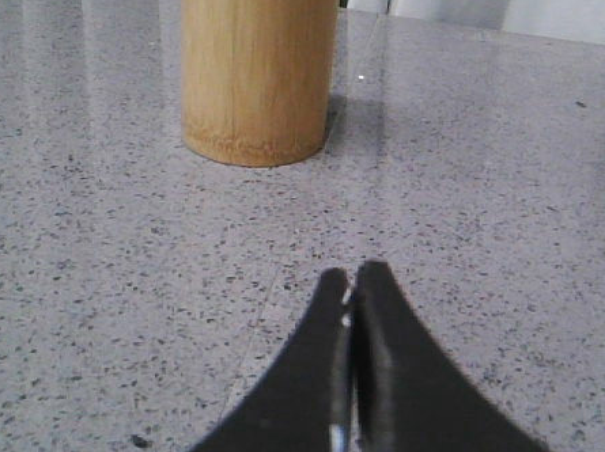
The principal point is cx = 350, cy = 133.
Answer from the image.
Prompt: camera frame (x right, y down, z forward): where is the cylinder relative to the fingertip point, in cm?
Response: (-4.5, -8.2, 19.3)

